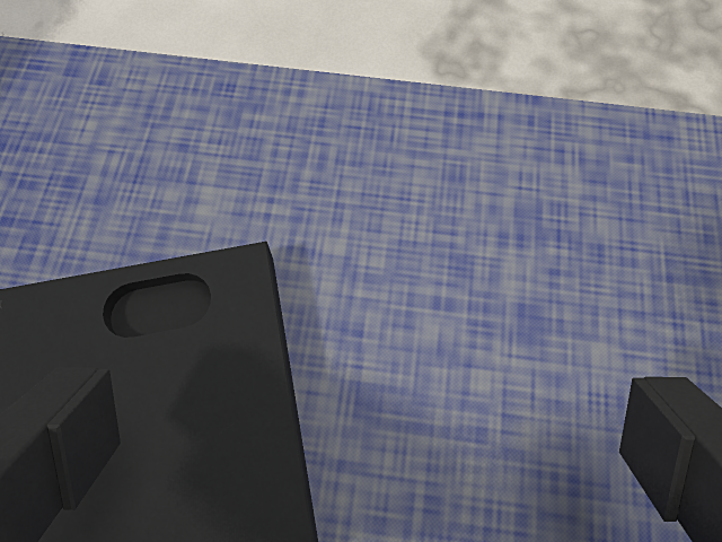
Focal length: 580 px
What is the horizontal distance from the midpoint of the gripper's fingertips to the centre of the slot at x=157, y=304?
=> 2.6 in
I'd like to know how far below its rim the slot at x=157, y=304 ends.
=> 0.2 in
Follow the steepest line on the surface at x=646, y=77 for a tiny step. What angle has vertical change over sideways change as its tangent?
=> 0 deg
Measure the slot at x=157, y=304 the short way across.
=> 0.6 in
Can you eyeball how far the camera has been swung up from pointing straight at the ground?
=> 22 deg
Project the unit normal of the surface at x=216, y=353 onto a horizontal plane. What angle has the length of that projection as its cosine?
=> 90 deg
